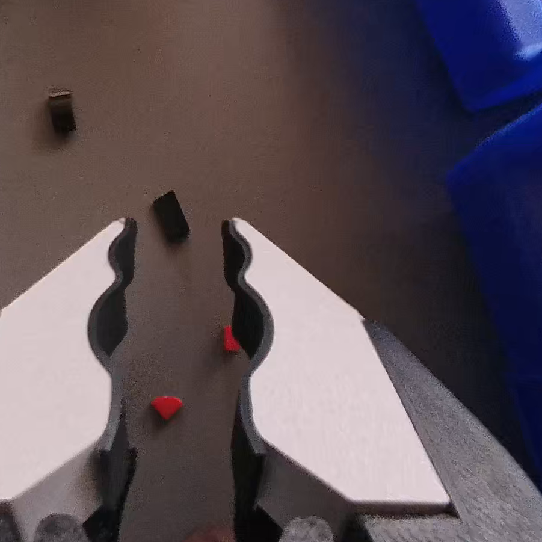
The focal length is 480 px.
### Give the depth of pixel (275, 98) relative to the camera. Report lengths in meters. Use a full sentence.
Measured from the camera, pixel (275, 98) is 0.186m away.

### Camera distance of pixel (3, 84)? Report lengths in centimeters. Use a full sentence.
The depth of pixel (3, 84) is 16.5cm.

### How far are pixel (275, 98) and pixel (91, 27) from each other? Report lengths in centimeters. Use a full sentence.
distance from pixel (275, 98) to pixel (91, 27) is roughly 7.6cm

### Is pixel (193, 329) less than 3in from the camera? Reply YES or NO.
NO.

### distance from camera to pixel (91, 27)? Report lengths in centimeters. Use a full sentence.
Pixel (91, 27) lies at roughly 17.5cm from the camera.

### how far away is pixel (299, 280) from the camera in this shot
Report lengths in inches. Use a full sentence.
The distance between the lens and pixel (299, 280) is 4.3in.

